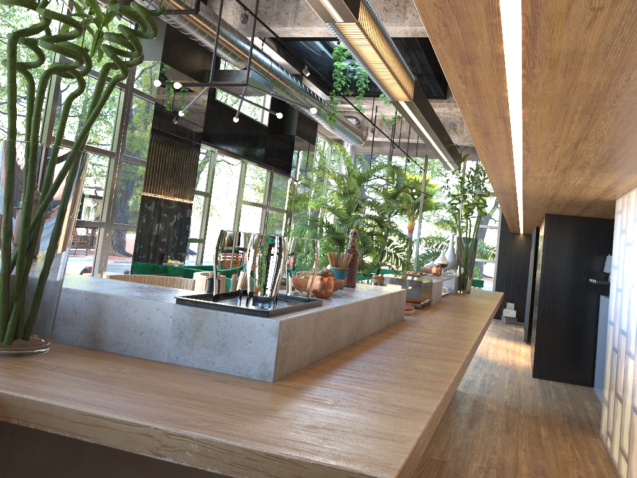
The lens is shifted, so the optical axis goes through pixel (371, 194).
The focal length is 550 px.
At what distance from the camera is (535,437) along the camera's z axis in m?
4.49

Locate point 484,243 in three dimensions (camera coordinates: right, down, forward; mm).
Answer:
(2729, 1178, 13320)

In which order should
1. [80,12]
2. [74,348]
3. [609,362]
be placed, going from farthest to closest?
1. [609,362]
2. [80,12]
3. [74,348]

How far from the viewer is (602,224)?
6.76 metres

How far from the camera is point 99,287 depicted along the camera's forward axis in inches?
64.0

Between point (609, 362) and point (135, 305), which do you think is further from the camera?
point (609, 362)

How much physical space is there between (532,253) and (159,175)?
6.39 metres

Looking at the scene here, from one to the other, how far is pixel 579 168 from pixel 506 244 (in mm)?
9719

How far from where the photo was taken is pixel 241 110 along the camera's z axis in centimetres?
903

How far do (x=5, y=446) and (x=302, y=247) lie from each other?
99cm

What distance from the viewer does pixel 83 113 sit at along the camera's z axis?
5.98 metres

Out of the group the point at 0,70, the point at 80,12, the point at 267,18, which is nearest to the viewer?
the point at 80,12

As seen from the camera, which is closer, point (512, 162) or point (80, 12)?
point (80, 12)

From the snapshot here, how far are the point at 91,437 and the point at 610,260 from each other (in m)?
6.13

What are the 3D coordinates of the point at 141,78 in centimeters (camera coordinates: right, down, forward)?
(-271, -137, 651)

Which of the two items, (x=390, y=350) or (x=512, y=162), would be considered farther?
(x=512, y=162)

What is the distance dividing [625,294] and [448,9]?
339 cm

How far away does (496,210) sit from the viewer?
1334 centimetres

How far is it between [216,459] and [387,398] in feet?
1.60

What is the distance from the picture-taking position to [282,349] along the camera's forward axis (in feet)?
4.58

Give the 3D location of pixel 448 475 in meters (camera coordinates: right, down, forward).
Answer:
(0.50, 1.79, 3.53)

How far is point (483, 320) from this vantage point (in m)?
3.12

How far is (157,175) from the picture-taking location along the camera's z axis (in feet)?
21.6
